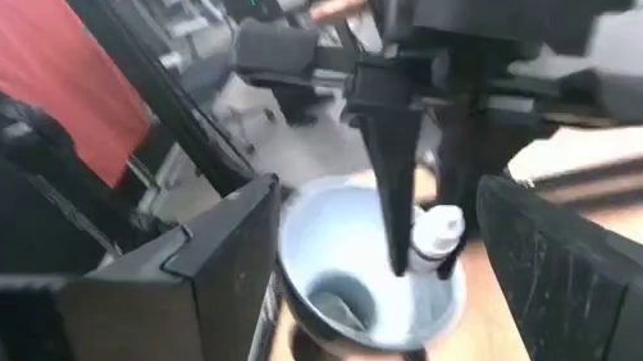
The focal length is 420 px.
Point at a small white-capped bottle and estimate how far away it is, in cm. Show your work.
Location: (438, 228)
Endpoints: (411, 236), (459, 241)
Size in the image = sqrt((459 - 411)^2 + (241 - 236)^2) = 48 px
Real size: about 2.0 cm
Depth = focal length * real size / size in the image = 420 * 2.0 / 48 = 17.5 cm
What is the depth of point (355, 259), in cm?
33.2
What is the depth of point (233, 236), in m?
0.075
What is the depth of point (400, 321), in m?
0.304
